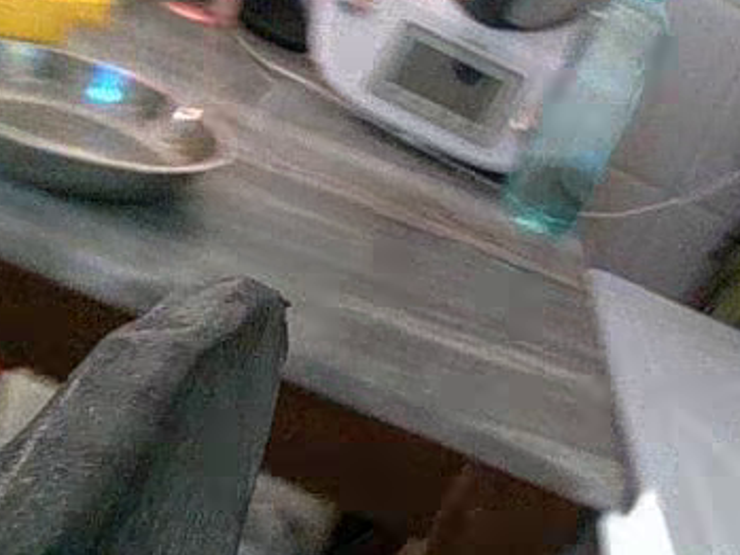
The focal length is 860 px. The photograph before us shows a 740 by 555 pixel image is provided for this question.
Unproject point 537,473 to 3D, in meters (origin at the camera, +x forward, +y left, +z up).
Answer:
(0.416, -0.083, -0.096)

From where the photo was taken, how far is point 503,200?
0.751m

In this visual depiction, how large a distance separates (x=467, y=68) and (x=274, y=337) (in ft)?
2.404

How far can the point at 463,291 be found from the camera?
54.5 cm

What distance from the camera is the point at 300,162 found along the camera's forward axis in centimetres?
64.2

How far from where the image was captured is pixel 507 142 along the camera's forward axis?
2.539ft

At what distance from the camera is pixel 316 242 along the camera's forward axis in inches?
20.50

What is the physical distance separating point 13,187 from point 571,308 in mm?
357

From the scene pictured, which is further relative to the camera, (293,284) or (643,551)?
(293,284)

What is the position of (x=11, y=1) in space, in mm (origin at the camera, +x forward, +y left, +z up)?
(516, 204, 160)

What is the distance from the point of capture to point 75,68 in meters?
0.533

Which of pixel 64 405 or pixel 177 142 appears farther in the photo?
pixel 177 142

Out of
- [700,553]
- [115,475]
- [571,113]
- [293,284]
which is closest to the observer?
[115,475]

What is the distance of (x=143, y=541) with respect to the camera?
0.067 meters

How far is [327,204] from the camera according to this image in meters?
0.581

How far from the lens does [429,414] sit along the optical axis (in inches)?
16.33

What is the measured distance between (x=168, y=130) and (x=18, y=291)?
14.6cm

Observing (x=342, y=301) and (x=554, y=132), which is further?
(x=554, y=132)

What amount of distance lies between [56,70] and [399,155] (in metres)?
0.324

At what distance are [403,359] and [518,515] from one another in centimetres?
9.9

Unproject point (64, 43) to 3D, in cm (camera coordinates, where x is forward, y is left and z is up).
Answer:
(55.8, 18.9, 14.7)

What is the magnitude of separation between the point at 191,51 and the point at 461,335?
1.464 feet

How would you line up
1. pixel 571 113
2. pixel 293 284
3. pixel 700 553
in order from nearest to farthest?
pixel 700 553 → pixel 293 284 → pixel 571 113
